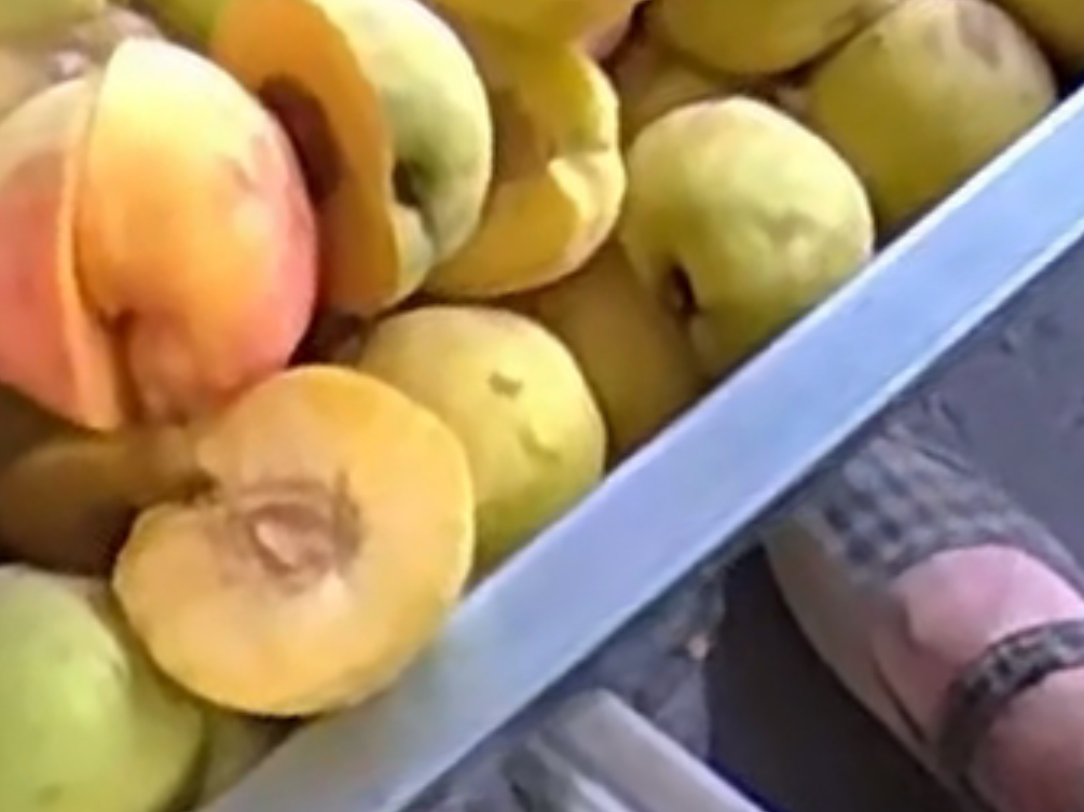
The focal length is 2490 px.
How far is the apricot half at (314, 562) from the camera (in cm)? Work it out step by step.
Edge pixels: (409, 396), (194, 697)
Actual span: about 6.2 cm
Apparent span = sqrt((409 - 194)^2 + (697 - 396)^2) = 370 px
Distance = focal length * actual span / apparent span = 2490 * 6.2 / 370 = 41.7 cm
